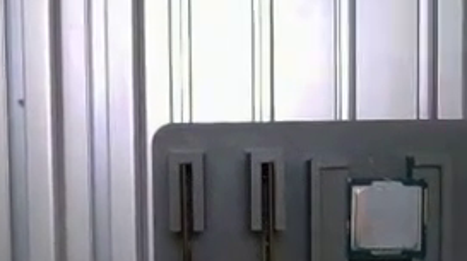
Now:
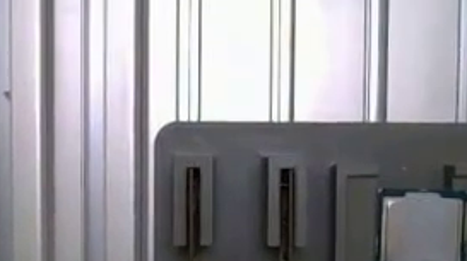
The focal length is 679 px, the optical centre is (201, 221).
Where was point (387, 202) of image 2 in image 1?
[356, 190]
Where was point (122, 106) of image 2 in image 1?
[122, 111]
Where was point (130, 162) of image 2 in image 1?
[131, 160]
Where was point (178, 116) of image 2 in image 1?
[172, 118]
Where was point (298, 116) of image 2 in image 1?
[278, 116]
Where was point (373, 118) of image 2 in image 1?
[344, 114]
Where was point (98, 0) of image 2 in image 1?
[99, 18]
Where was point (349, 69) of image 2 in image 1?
[322, 73]
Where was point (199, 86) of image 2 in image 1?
[190, 91]
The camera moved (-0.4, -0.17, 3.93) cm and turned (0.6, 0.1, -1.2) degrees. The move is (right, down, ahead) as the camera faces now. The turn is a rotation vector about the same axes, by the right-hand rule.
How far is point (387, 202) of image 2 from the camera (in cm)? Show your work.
Same point in image 1: (356, 190)
Lens distortion: small
Corrected for the turn = (356, 190) rotated by (-0.6, -0.1, 1.2) degrees = (355, 200)
Disparity in x = 355 - 387 = -32 px
Pixels from centre = 355 - 201 = 154 px
Depth = (focal length * move right - pixels from centre * move ahead) / disparity = (679 * (-0.4) - 154 * 3.93) / (-32) = (-271.6 - 605.22) / (-32) = -876.82 / (-32) = 27.4 cm
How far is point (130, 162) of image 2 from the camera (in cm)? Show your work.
Same point in image 1: (131, 160)
Lens distortion: small
Corrected for the turn = (131, 160) rotated by (-0.6, -0.1, 1.2) degrees = (131, 166)
Disparity in y = 166 - 162 = 4 px, too small to triangulate
Estimated depth ≈ 28.2 cm
